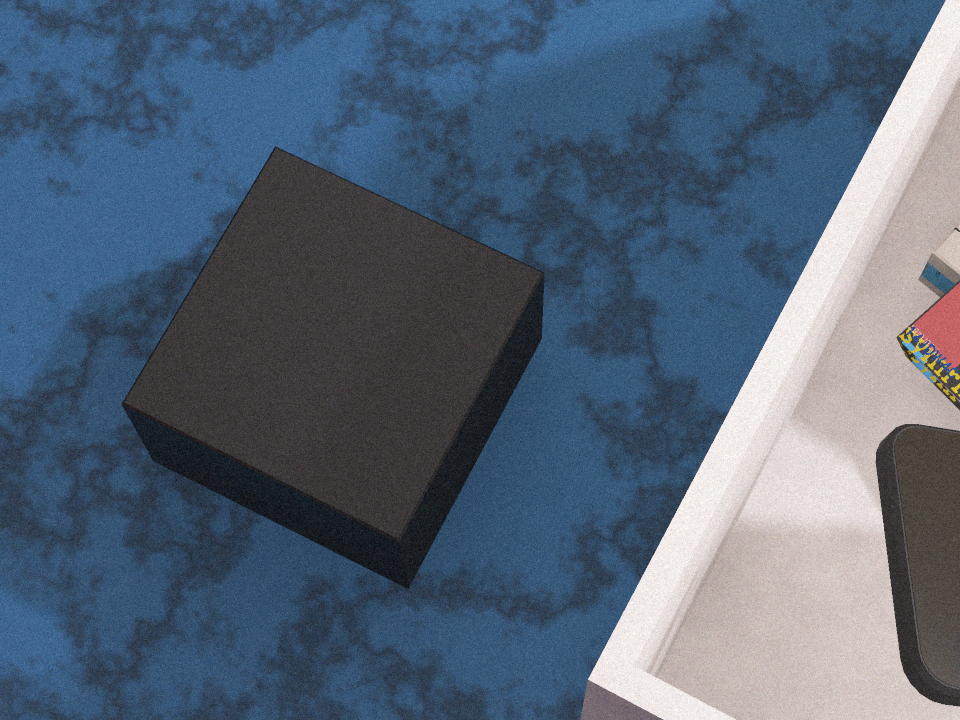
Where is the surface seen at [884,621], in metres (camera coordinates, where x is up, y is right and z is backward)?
(-0.088, 0.136, -0.699)

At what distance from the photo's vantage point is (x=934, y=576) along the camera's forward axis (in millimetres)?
520

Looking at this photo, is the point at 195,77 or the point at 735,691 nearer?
the point at 735,691

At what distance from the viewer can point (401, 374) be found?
2.182 feet

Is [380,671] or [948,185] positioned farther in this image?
[948,185]

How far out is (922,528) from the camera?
526 millimetres

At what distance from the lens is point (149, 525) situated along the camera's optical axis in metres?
0.717

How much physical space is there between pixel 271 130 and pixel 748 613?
0.247 m

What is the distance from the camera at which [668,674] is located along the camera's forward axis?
0.694m

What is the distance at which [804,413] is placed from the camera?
724 millimetres

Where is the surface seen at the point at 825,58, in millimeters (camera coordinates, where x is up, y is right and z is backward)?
(112, 128, -773)

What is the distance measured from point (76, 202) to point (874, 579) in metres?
0.314

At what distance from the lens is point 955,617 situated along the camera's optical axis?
51.6 cm

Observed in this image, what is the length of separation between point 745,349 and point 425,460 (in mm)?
141

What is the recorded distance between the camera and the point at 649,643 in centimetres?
50.1

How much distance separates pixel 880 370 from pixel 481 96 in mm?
177

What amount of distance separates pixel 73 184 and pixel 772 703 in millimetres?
311

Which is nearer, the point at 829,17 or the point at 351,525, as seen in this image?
the point at 351,525

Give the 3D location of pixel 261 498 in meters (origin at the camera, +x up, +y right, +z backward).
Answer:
(-0.046, -0.072, -0.690)

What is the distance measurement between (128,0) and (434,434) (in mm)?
235

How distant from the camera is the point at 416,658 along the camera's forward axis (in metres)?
0.700
